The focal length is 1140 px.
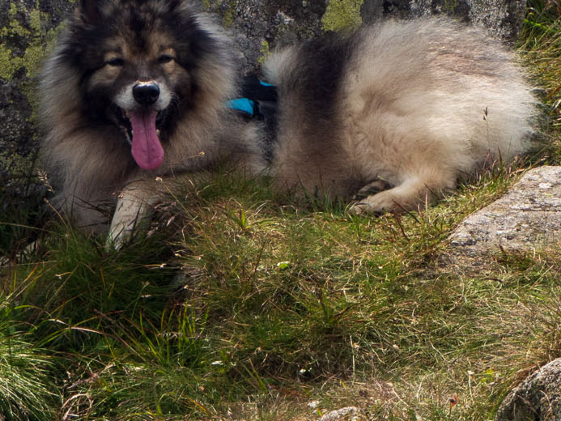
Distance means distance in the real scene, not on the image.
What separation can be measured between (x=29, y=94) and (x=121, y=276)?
1224mm

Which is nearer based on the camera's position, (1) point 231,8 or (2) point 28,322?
(2) point 28,322

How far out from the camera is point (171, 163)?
5321mm

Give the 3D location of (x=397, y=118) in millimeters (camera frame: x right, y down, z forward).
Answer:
(561, -446, 5544)

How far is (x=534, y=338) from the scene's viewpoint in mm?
3803

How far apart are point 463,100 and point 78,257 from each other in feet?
6.74

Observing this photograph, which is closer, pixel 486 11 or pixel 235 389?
pixel 235 389

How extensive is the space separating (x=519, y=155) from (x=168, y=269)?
1948mm

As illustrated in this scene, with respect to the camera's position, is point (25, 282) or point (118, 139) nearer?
point (25, 282)

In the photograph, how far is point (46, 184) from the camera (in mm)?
5318

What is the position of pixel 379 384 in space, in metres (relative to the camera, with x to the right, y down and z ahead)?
(0.33, 0.59, 3.99)

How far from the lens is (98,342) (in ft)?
14.6

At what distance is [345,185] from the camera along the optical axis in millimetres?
5625

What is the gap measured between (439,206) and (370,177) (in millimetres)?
580

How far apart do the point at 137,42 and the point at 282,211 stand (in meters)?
1.00

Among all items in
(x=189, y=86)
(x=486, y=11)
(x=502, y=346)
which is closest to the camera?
(x=502, y=346)

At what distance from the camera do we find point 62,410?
3995mm

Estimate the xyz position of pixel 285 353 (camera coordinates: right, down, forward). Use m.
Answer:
(0.01, 0.52, 4.25)

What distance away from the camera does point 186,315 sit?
4.49m

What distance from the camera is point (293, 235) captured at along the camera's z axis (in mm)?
4734

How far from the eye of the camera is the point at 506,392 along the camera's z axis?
11.9 feet

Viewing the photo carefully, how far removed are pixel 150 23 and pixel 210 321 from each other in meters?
1.44

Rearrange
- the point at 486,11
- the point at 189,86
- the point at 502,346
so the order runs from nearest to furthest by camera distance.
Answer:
the point at 502,346 < the point at 189,86 < the point at 486,11
